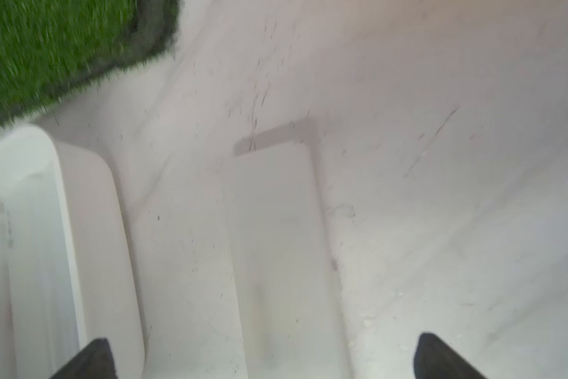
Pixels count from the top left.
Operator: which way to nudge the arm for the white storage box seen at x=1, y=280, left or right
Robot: I'd say left.
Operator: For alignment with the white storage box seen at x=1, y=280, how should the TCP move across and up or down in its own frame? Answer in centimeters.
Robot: Move the gripper 28.4cm left and 16.3cm down.
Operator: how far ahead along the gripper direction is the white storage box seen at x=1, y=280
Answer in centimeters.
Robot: Estimated 19.3cm.
